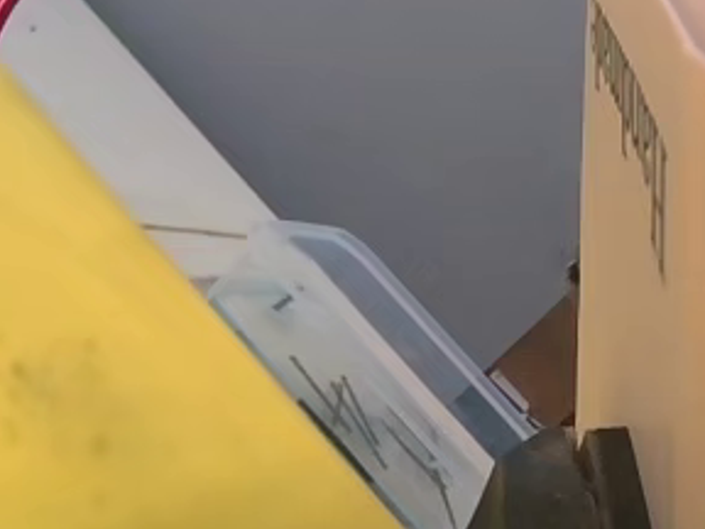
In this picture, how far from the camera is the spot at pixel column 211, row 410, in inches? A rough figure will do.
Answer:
16 in
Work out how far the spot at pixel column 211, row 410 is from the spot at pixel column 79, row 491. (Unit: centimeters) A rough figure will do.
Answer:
10 cm
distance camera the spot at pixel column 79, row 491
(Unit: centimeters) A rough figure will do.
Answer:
30 cm
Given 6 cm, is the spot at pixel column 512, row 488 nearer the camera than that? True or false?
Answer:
false
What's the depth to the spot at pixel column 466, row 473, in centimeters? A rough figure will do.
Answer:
47 cm
